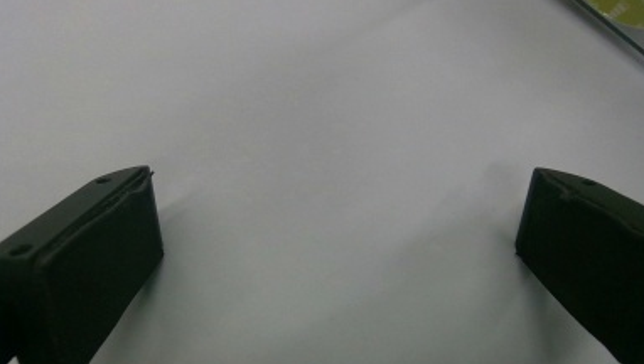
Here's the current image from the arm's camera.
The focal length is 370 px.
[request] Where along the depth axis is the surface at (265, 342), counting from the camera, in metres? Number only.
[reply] 0.087
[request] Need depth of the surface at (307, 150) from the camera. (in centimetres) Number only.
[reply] 10.8
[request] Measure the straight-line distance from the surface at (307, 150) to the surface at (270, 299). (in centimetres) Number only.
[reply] 4.3
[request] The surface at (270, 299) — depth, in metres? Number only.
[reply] 0.091
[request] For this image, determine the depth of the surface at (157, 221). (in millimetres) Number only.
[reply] 79
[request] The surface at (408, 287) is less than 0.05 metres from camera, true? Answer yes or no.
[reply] no
